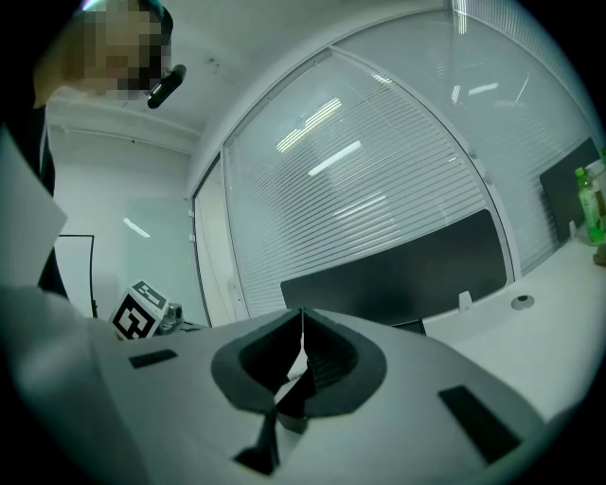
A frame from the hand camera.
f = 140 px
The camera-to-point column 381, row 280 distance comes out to 39.9cm.
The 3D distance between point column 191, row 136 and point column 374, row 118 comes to 276.5cm.
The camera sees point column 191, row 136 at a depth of 171.6cm.
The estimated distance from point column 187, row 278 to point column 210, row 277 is 27.3cm.
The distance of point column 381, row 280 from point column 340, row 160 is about 46.9cm.
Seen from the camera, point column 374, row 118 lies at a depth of 43.2cm.
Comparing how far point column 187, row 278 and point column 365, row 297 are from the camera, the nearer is point column 365, row 297.
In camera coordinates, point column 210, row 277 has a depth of 147.4cm.
